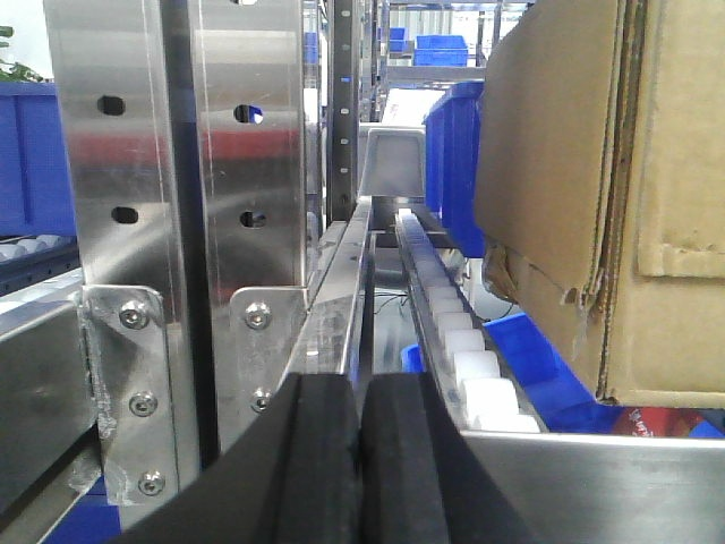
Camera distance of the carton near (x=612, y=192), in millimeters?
229
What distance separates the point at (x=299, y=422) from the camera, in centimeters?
8.7
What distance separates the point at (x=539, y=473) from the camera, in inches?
6.7
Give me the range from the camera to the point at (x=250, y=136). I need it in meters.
0.251
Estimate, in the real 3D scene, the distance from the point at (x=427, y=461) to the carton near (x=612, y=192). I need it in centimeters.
18.8
